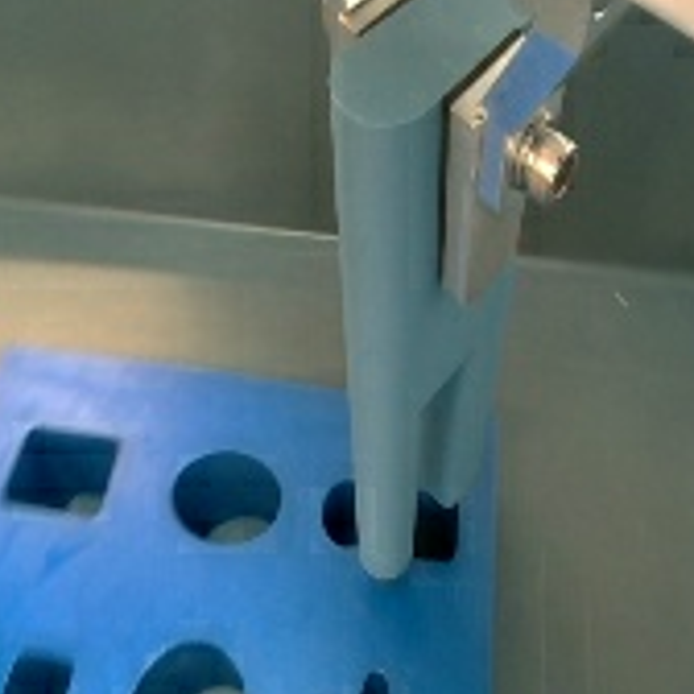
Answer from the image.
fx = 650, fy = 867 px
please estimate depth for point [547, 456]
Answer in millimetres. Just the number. 325
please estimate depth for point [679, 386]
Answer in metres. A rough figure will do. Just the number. 0.34
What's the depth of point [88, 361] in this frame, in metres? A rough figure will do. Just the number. 0.30
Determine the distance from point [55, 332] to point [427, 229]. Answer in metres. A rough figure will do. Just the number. 0.30
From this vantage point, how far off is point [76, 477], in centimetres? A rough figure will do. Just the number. 31
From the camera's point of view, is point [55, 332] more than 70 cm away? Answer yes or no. no
